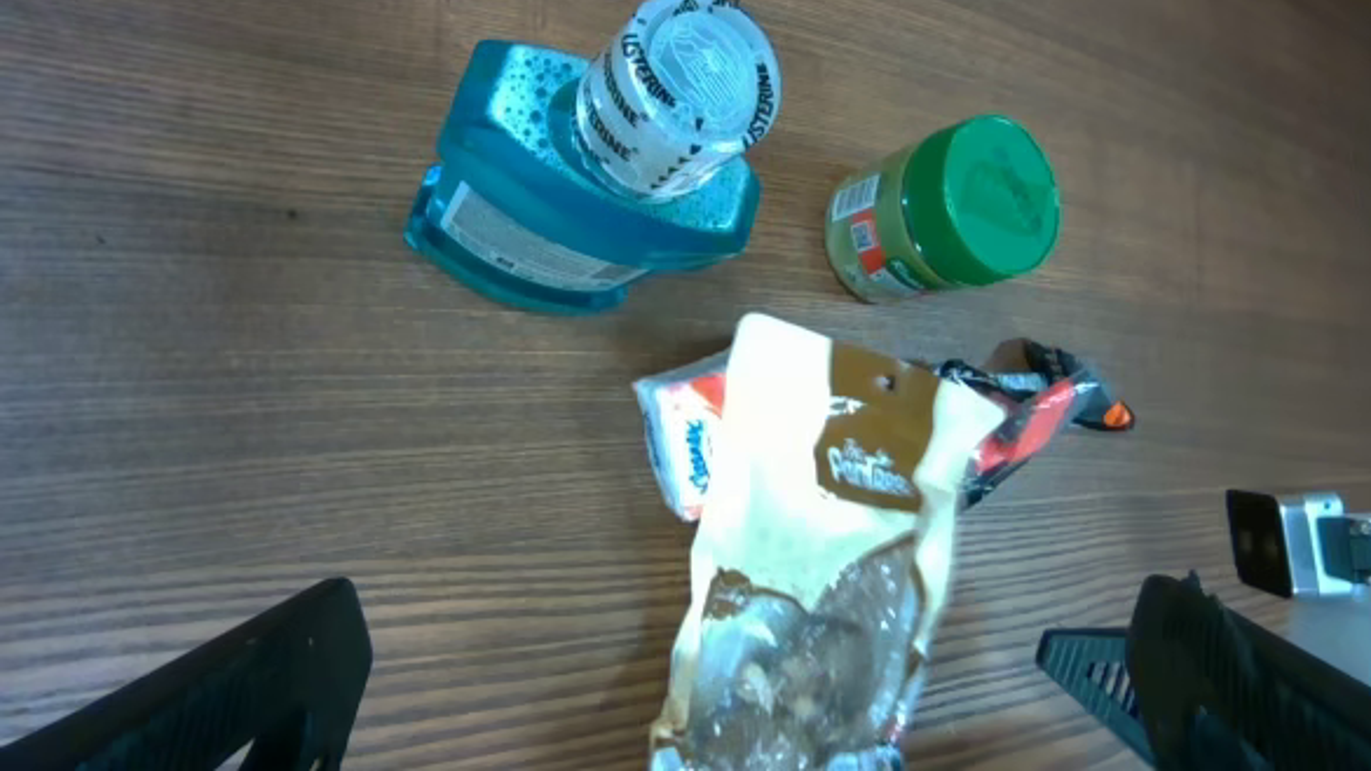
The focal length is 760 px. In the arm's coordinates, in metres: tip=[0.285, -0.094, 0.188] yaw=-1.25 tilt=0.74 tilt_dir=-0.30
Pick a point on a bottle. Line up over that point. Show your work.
Bottle: pixel (591, 186)
Where the gripper would land: (479, 505)
Gap right in the picture: about -0.002 m
Gap up in the picture: about 0.076 m
Picture right, in the arm's axes = (cos(yaw), sin(yaw)) = (cos(-1.25), sin(-1.25)) = (0.315, -0.949)
Picture up, in the arm's axes = (-sin(yaw), cos(yaw)) = (0.949, 0.315)
Move = gap right * picture right + gap up * picture up = -0.002 * (0.315, -0.949) + 0.076 * (0.949, 0.315) = (0.071, 0.026) m
Target = tip + move = (0.285, -0.094) + (0.071, 0.026) = (0.356, -0.068) m
Length of the move = sqrt(0.071^2 + 0.026^2) = 0.076 m
Lined up before the move (within 0.02 m)? 0.076 >= 0.02, so no
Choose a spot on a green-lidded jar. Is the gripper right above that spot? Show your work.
Green-lidded jar: pixel (945, 219)
Where the gripper would land: (479, 505)
Gap right in the picture: about 0.151 m
Gap up in the picture: about 0.108 m
Picture right, in the arm's axes = (cos(yaw), sin(yaw)) = (cos(-1.25), sin(-1.25)) = (0.315, -0.949)
Picture up, in the arm's axes = (-sin(yaw), cos(yaw)) = (0.949, 0.315)
Move = gap right * picture right + gap up * picture up = 0.151 * (0.315, -0.949) + 0.108 * (0.949, 0.315) = (0.150, -0.109) m
Target = tip + move = (0.285, -0.094) + (0.150, -0.109) = (0.435, -0.203) m
Length of the move = sqrt(0.150^2 + (-0.109)^2) = 0.185 m
Lined up (within 0.02 m)? 0.185 >= 0.02, so no
